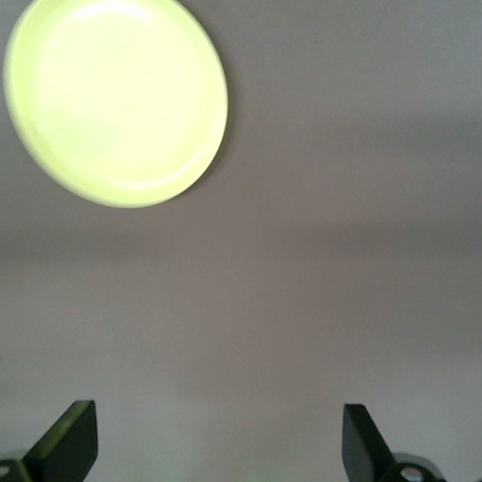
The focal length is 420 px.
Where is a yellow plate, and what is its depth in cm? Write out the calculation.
Location: (116, 100)
Edge pixels: (8, 103), (228, 103)
Size in pixels = 228 - 8 = 220 px
Real size ≈ 18.9 cm
Distance from the camera = focal length × real size / size in pixels = 420 × 18.9 / 220 = 36.1 cm
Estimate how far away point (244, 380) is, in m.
0.521
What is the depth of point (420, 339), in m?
0.493
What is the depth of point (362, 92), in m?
0.370
